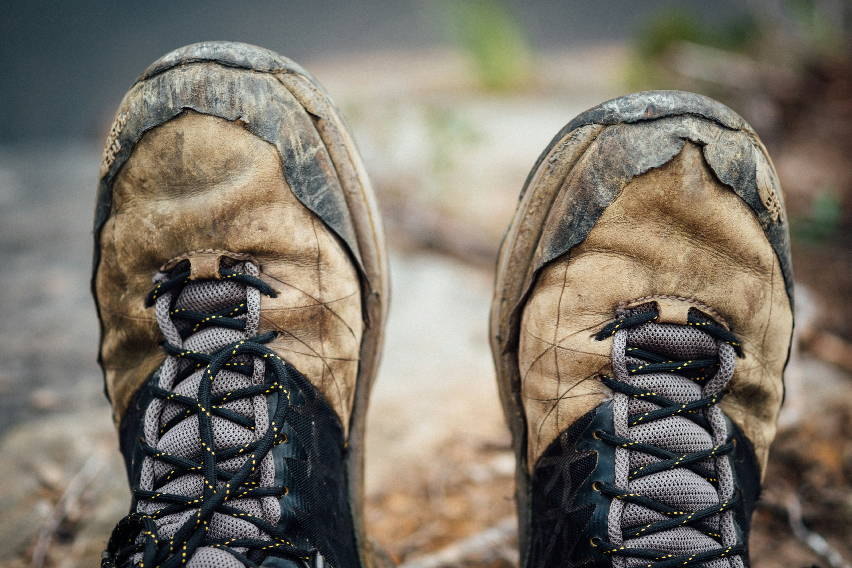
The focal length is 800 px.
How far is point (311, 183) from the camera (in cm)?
29.4
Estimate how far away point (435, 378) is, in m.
0.411
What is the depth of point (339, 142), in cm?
29.9
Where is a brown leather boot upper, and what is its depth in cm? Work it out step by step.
Position in the image: (228, 216)
Edge pixels: (118, 173), (356, 357)
Size in pixels = √((356 − 118)² + (357 − 173)²) = 301 px
Actual size ≈ 11.0 cm
Distance = focal length × actual size / size in pixels = 800 × 11.0 / 301 = 29.2 cm
